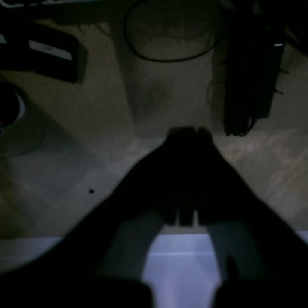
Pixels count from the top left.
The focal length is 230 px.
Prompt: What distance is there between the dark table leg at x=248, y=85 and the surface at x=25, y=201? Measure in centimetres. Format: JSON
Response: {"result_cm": 106.3}

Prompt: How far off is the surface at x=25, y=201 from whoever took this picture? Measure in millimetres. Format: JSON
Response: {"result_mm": 1130}

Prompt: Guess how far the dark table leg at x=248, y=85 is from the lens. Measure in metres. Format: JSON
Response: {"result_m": 0.569}

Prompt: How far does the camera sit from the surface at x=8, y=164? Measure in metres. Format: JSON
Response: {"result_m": 0.965}

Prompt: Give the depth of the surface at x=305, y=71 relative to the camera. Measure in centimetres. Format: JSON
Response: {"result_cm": 58.6}

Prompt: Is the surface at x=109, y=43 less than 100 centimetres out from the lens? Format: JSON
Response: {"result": true}

